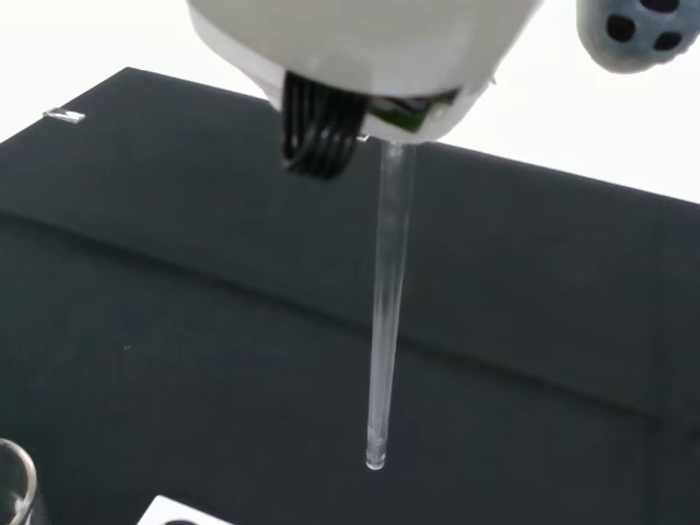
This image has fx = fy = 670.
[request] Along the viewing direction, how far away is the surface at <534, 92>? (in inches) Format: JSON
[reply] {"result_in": 29.9}
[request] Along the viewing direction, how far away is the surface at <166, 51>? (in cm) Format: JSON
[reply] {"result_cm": 87.5}
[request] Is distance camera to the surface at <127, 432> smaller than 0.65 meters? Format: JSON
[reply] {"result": true}
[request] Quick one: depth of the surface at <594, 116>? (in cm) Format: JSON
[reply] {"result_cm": 75.3}
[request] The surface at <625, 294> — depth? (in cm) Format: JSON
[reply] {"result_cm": 60.5}
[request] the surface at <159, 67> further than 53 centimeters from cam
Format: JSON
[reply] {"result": true}
